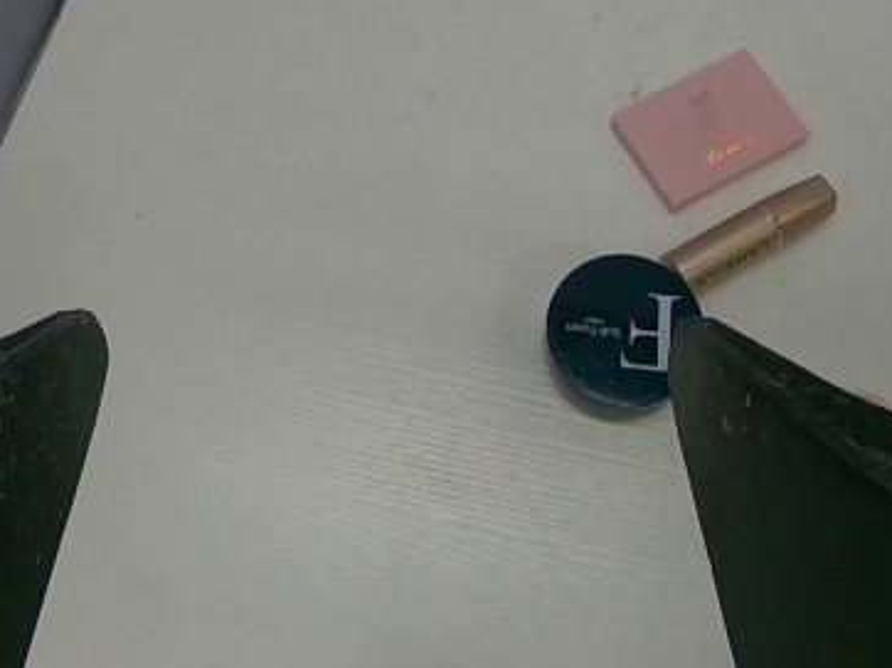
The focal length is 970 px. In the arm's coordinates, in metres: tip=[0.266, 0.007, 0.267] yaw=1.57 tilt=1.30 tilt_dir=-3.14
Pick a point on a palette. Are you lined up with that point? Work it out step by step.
Palette: pixel (708, 129)
Where the gripper would land, going straight down: (431, 527)
Gap right in the picture ≈ 0.126 m
Gap up in the picture ≈ 0.170 m
Picture right, in the arm's axes = (cos(yaw), sin(yaw)) = (cos(1.57), sin(1.57)) = (0.001, 1.000)
Picture up, in the arm's axes = (-sin(yaw), cos(yaw)) = (-1.000, 0.001)
Move = gap right × picture right + gap up × picture up = 0.126 × (0.001, 1.000) + 0.170 × (-1.000, 0.001) = (-0.170, 0.126) m
Target = tip + move = (0.266, 0.007) + (-0.170, 0.126) = (0.096, 0.133) m
Distance to move = √((-0.170)² + 0.126²) = 0.212 m
Lined up (within 0.02 m)? 0.212 ≥ 0.02, so no
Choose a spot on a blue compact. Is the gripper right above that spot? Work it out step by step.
Blue compact: pixel (622, 329)
Where the gripper would land, going straight down: (431, 527)
Gap right in the picture ≈ 0.077 m
Gap up in the picture ≈ 0.072 m
Picture right, in the arm's axes = (cos(yaw), sin(yaw)) = (cos(1.57), sin(1.57)) = (0.001, 1.000)
Picture up, in the arm's axes = (-sin(yaw), cos(yaw)) = (-1.000, 0.001)
Move = gap right × picture right + gap up × picture up = 0.077 × (0.001, 1.000) + 0.072 × (-1.000, 0.001) = (-0.072, 0.077) m
Target = tip + move = (0.266, 0.007) + (-0.072, 0.077) = (0.194, 0.084) m
Distance to move = √((-0.072)² + 0.077²) = 0.105 m
Lined up (within 0.02 m)? 0.105 ≥ 0.02, so no
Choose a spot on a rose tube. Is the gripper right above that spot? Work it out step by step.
Rose tube: pixel (752, 228)
Where the gripper would land, going straight down: (431, 527)
Gap right in the picture ≈ 0.136 m
Gap up in the picture ≈ 0.117 m
Picture right, in the arm's axes = (cos(yaw), sin(yaw)) = (cos(1.57), sin(1.57)) = (0.001, 1.000)
Picture up, in the arm's axes = (-sin(yaw), cos(yaw)) = (-1.000, 0.001)
Move = gap right × picture right + gap up × picture up = 0.136 × (0.001, 1.000) + 0.117 × (-1.000, 0.001) = (-0.117, 0.136) m
Target = tip + move = (0.266, 0.007) + (-0.117, 0.136) = (0.149, 0.143) m
Distance to move = √((-0.117)² + 0.136²) = 0.179 m
Lined up (within 0.02 m)? 0.179 ≥ 0.02, so no
